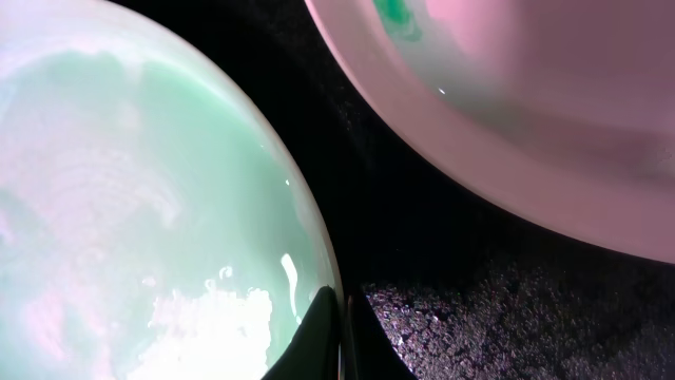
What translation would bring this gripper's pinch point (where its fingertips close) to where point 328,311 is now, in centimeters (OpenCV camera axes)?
(-0.1, -0.8, -1.9)

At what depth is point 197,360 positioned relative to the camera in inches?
5.10

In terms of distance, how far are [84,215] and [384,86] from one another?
122 mm

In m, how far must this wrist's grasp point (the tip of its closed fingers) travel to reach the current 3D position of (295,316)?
0.026

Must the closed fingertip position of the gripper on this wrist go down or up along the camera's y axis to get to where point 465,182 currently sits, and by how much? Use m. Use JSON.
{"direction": "up", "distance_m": 0.036}

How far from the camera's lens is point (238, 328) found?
0.122 metres

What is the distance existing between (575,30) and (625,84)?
19 mm

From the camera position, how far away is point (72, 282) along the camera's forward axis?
0.448 feet

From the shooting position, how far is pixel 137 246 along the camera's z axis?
128mm

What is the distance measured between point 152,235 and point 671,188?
0.513 ft

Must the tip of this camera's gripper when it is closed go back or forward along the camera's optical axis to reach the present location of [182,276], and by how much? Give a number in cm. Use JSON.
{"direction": "forward", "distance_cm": 3.1}

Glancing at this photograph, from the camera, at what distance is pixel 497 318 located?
0.354 ft

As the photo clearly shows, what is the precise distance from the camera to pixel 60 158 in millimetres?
128

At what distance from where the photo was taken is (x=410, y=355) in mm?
116

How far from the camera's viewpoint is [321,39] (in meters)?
0.103

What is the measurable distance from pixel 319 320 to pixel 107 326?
0.371ft

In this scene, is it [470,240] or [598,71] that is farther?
[470,240]

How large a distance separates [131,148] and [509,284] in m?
0.135

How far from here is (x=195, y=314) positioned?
0.415 ft

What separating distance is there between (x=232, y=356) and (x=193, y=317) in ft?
0.067

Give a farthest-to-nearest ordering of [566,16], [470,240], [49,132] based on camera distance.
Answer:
1. [49,132]
2. [470,240]
3. [566,16]

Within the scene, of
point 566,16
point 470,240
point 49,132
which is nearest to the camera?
point 566,16

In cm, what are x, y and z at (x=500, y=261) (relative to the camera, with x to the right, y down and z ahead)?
(5.1, 2.2, 10.5)

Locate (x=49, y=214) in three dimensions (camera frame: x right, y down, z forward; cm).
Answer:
(-11.2, 1.0, 13.3)

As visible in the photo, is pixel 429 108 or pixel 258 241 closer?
pixel 429 108

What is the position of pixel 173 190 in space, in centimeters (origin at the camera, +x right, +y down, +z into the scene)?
(-5.7, 0.1, 12.0)

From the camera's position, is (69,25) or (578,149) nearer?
(578,149)
